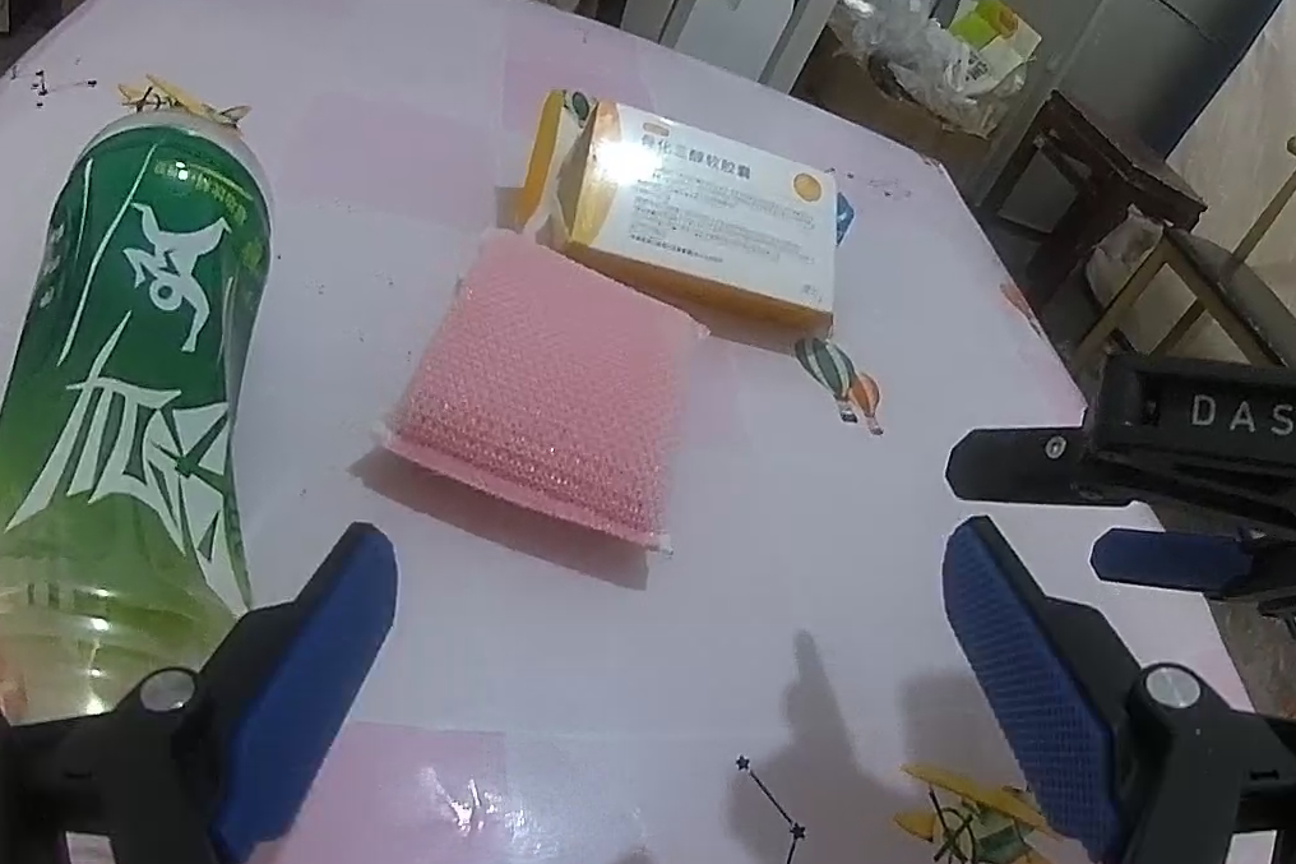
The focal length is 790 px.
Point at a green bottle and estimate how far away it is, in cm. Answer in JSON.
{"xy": [138, 383], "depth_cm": 12.9}
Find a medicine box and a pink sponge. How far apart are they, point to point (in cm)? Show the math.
Medicine box: at (713, 223), depth ≈ 31.3 cm
Pink sponge: at (540, 396), depth ≈ 21.9 cm
Gap in the image plane ≈ 8.1 cm
Depth gap = 31.3 - 21.9 = 9.4 cm
Distance = sqrt(gap in the image plane^2 + depth gap^2) = sqrt(8.1^2 + 9.4^2) = 12.4 cm
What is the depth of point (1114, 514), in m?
0.340
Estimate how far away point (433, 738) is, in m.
0.160
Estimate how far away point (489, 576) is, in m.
0.201
